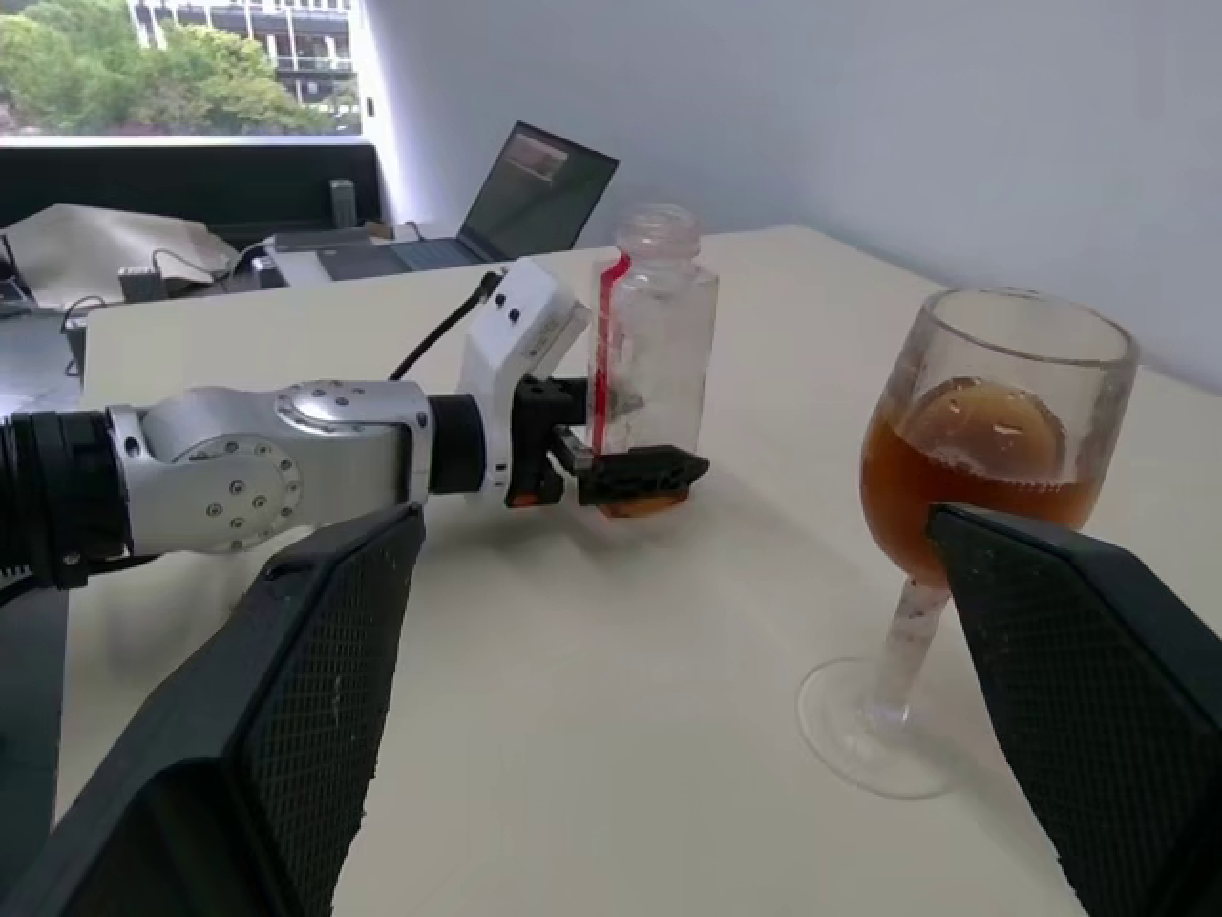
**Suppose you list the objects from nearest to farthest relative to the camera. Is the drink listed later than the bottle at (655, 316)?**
No

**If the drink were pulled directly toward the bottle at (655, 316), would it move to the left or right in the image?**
Left

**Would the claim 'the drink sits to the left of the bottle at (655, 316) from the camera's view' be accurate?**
No

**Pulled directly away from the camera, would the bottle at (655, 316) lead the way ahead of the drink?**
Yes

